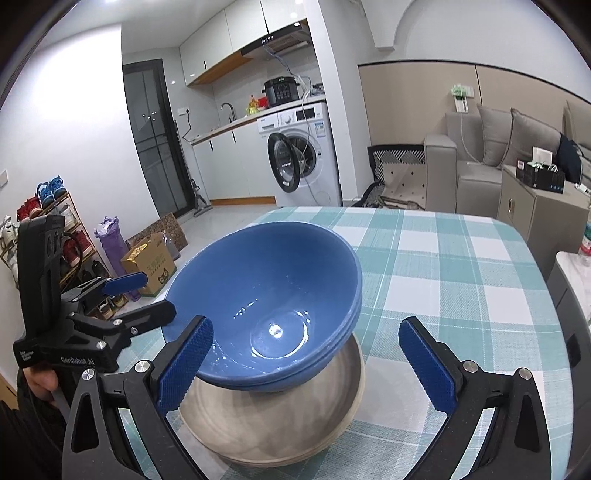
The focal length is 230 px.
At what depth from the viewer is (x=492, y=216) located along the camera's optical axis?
92.8 cm

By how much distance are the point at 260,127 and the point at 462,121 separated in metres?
1.61

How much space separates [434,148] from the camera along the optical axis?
37.08 inches

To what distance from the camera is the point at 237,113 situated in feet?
7.51

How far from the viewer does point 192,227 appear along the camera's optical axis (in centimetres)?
217.3

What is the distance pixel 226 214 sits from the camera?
7.342 feet

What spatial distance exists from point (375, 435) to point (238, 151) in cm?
229.3

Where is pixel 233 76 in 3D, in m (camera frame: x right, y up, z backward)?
(-0.878, 2.160, -1.994)

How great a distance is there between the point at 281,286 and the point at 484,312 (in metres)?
0.26

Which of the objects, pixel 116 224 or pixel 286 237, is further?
pixel 116 224

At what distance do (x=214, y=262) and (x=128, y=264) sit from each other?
130.1 centimetres

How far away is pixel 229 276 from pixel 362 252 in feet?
0.80

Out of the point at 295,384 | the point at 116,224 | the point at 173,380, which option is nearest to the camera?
the point at 173,380

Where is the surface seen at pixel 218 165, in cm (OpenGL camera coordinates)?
(-97.3, 100.2, -223.7)

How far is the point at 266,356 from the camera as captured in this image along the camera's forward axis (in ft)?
0.65

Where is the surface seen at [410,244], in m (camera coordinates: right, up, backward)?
(0.192, 0.020, -0.383)

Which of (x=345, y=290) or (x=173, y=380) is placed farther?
(x=345, y=290)

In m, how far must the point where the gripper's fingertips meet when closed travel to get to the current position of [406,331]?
0.06

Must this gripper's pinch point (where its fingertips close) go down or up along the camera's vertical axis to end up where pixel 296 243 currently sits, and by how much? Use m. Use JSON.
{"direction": "up", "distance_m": 0.049}

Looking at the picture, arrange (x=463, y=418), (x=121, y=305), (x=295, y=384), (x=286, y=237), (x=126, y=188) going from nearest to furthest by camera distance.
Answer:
(x=463, y=418) → (x=295, y=384) → (x=286, y=237) → (x=121, y=305) → (x=126, y=188)

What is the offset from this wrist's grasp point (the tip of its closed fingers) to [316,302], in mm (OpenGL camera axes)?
(9, -9, -84)

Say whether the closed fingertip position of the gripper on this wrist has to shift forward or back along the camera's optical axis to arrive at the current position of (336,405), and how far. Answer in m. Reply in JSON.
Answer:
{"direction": "forward", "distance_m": 0.037}

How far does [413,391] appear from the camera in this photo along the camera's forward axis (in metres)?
0.17

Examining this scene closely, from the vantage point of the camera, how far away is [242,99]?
7.009ft

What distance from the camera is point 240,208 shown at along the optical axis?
2327 millimetres

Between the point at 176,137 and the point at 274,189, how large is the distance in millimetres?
1470

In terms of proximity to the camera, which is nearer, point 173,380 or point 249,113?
point 173,380
